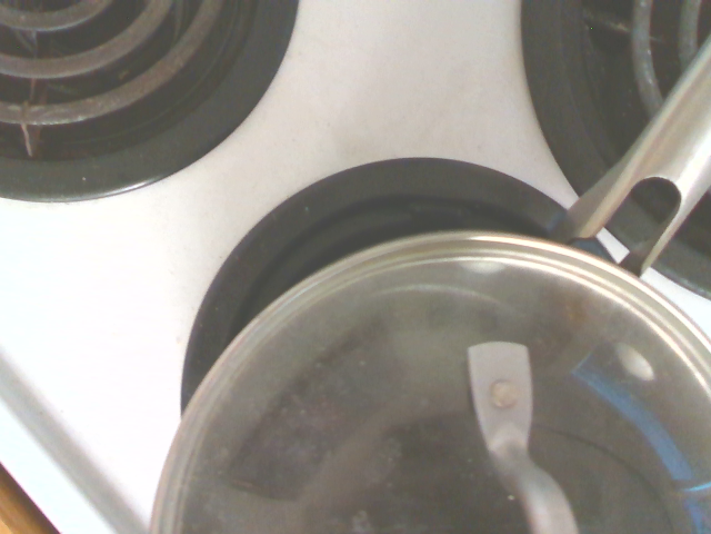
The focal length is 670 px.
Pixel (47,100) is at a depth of 9.7 inches.
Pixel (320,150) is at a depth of 10.6 inches.
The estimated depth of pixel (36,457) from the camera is 9.7 inches.
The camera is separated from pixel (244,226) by 10.4 inches.
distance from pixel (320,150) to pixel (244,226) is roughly 1.7 inches
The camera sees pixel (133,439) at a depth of 10.0 inches.
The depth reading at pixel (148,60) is 9.9 inches.
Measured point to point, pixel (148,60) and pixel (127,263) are 3.0 inches apart.
